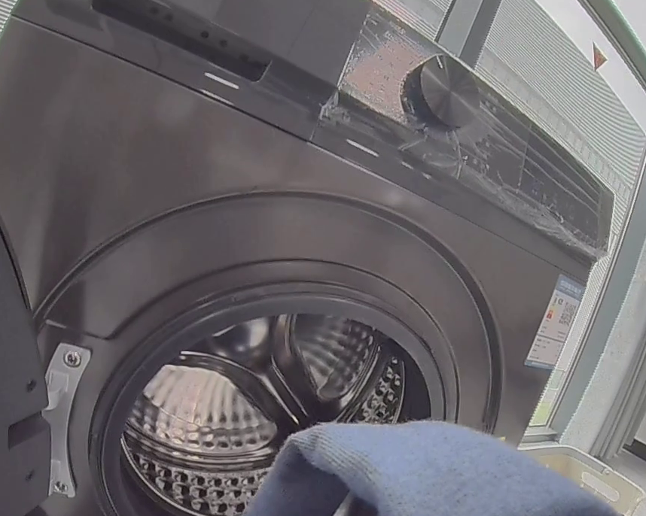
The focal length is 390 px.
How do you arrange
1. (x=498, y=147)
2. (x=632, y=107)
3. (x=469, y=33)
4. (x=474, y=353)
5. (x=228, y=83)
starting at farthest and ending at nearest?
(x=632, y=107), (x=469, y=33), (x=474, y=353), (x=498, y=147), (x=228, y=83)

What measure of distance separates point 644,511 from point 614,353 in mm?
750

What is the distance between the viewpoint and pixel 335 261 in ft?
0.983

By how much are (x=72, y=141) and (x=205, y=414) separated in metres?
0.488

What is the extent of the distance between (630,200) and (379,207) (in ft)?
6.783

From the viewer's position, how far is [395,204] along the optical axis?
296mm

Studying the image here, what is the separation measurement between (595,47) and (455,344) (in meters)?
1.719

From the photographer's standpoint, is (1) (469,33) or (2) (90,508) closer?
(2) (90,508)

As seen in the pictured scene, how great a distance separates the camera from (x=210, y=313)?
0.273 metres

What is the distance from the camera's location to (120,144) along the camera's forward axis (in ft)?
0.754

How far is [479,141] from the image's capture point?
30.0 cm

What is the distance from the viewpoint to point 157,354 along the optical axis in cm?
26.7

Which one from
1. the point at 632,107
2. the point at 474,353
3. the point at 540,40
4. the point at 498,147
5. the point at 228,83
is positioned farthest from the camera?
the point at 632,107

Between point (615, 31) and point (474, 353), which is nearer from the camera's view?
point (474, 353)

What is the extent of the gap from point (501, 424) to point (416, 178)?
12.01 inches

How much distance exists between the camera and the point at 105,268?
24.7cm

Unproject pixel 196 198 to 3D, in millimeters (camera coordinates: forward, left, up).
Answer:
(253, 83, 38)

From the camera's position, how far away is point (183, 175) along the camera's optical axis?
247mm

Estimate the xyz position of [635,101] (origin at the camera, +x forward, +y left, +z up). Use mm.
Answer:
(1484, -1542, 810)

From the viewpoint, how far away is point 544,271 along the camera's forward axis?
0.365m

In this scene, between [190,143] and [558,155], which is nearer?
[190,143]

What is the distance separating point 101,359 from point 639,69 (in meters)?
2.229

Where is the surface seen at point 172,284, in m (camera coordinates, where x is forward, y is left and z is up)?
(0.265, 0.102, -0.018)
